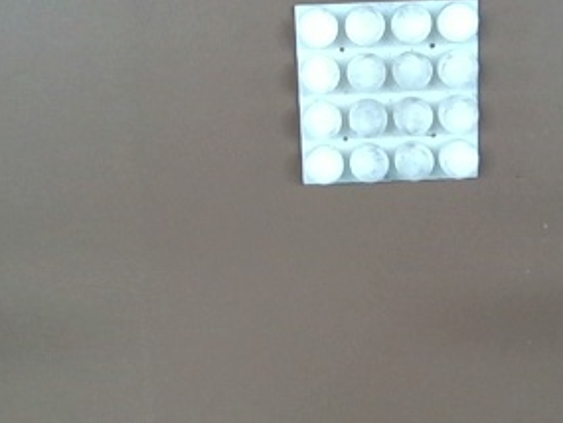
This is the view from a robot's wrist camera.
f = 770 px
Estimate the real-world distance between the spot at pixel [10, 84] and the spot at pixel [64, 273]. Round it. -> approximately 15 cm
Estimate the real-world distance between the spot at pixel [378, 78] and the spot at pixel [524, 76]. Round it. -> approximately 11 cm
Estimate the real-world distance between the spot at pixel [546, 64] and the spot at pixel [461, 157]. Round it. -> approximately 9 cm
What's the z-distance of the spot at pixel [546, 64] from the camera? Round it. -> approximately 53 cm
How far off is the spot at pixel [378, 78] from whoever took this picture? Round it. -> approximately 53 cm
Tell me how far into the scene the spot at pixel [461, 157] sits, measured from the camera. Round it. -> approximately 54 cm
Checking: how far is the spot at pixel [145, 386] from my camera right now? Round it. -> approximately 61 cm
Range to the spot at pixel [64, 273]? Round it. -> approximately 59 cm
